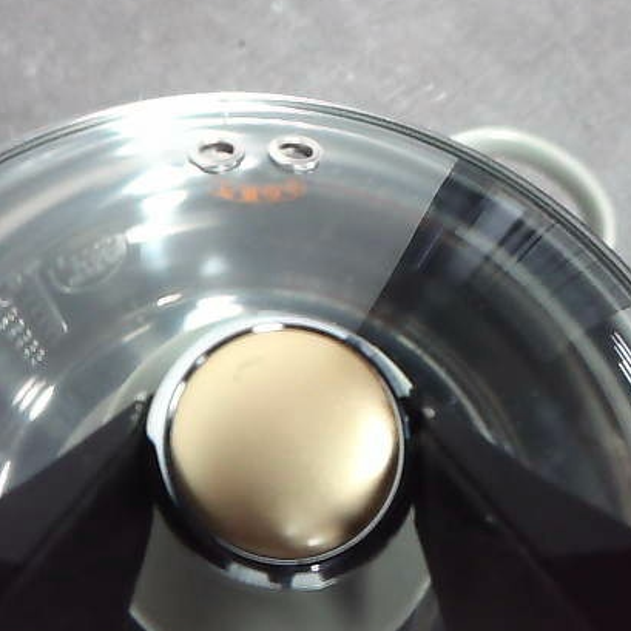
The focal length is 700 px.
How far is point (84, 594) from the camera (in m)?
0.089
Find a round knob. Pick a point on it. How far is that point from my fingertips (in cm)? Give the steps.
Where the fingertips would meet: pixel (280, 415), depth: about 13.3 cm
Round knob: pixel (286, 428), depth: about 10.7 cm
Ahead = object depth - fingertip depth = 10.7 - 13.3 = -2.6 cm
Right of the fingertips: about 0.1 cm
Down from the fingertips: about -0.3 cm
Total distance = sqrt(ahead^2 + right^2 + down^2) = sqrt((-2.6)^2 + 0.1^2 + (-0.3)^2) = 2.6 cm
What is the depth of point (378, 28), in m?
0.437
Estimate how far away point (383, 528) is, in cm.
10.3
